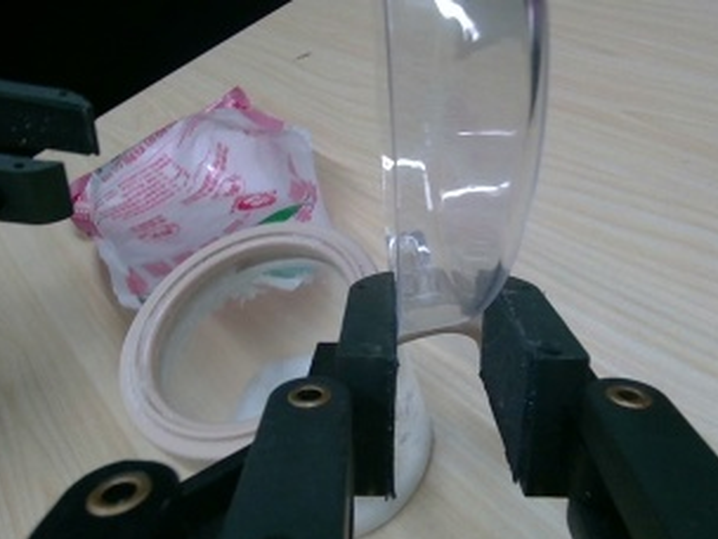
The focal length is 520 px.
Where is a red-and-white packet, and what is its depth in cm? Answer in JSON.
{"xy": [218, 176], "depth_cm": 28.7}
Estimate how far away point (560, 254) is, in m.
0.256
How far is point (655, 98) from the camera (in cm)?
31.6
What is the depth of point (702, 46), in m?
0.339
